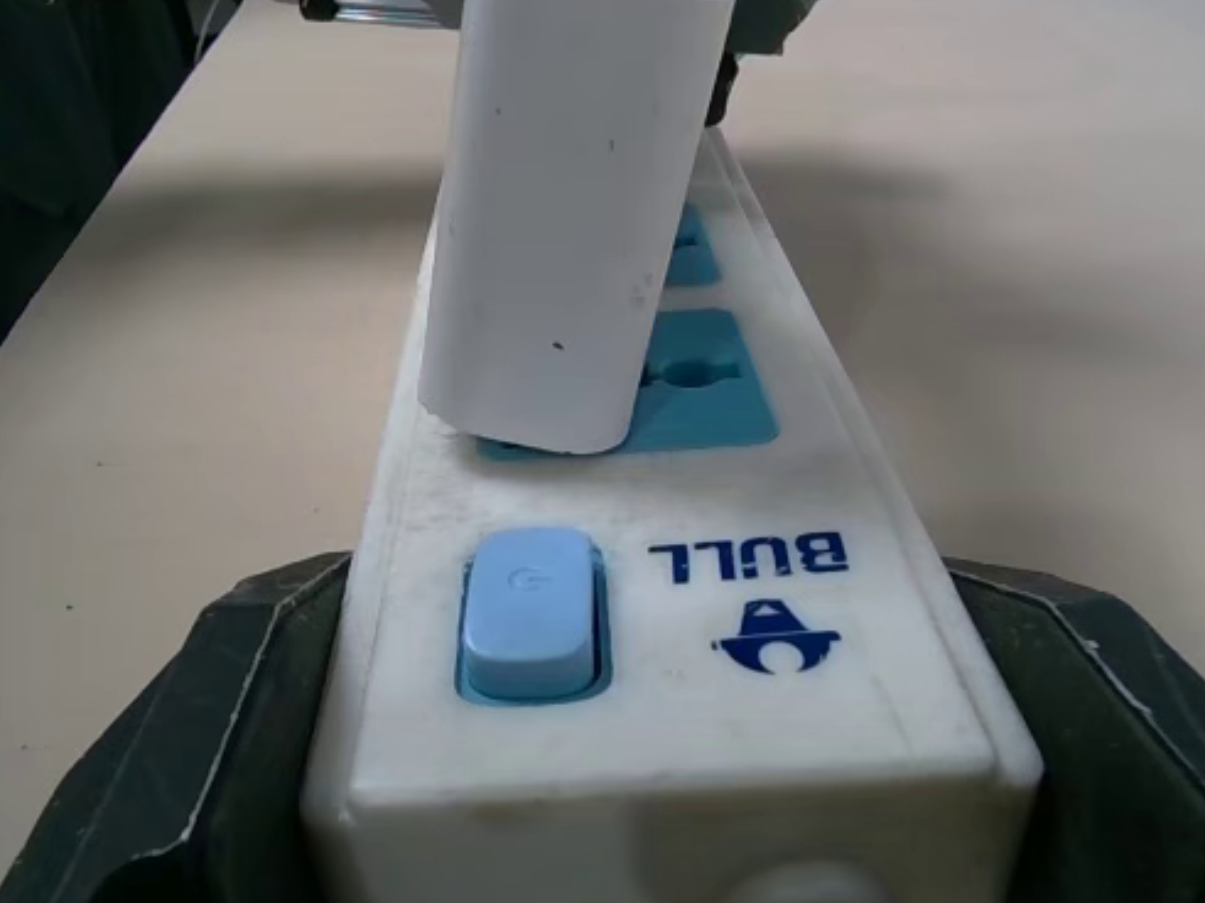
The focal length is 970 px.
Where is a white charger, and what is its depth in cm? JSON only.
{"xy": [563, 199], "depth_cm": 8.1}
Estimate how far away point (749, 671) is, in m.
0.07
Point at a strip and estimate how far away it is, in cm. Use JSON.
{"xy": [649, 644], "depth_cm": 7.6}
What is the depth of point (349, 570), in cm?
8.9
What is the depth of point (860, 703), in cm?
7.1
